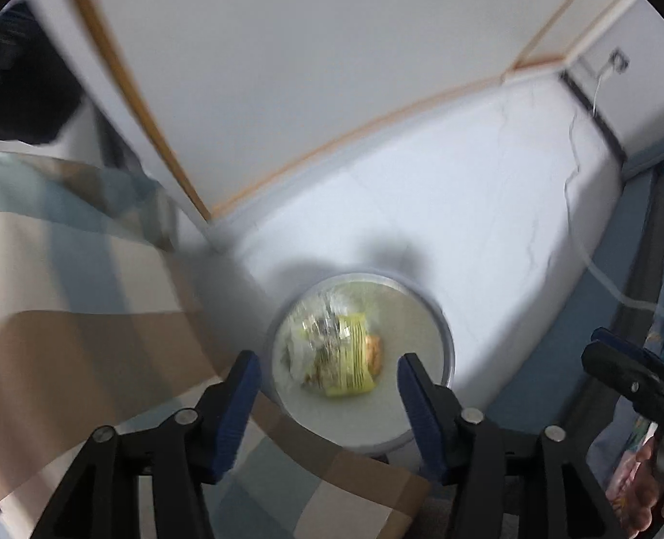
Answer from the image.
### How far away from the viewer does the spot at pixel (236, 309) sit? Report lengths in m. Roughly is fine. Digits only.
0.49

### If I'm looking through this camera, how far away is the spot at pixel (115, 390)? Report lengths in m. Roughly is fine. Digits only.
0.11

### Distance of the spot at pixel (491, 241) from camera < 0.8 m? Yes or no?
Yes

### Any idea how far the spot at pixel (437, 423) is from the spot at pixel (190, 360)? Report lengths in m. Roughly is fine. Digits only.
0.19

